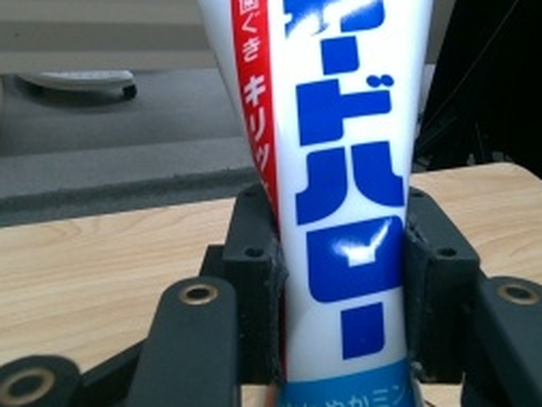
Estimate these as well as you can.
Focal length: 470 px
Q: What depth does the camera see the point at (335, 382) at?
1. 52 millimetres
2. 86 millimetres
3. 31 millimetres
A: 2
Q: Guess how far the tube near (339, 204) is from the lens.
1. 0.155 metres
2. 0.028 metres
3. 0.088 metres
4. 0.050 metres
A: 3
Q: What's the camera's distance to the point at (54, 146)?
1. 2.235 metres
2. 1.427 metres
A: 2
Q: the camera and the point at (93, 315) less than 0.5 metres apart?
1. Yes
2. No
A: 1
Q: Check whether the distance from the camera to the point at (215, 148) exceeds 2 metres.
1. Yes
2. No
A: 2
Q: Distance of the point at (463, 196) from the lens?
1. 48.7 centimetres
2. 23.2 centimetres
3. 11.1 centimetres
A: 1
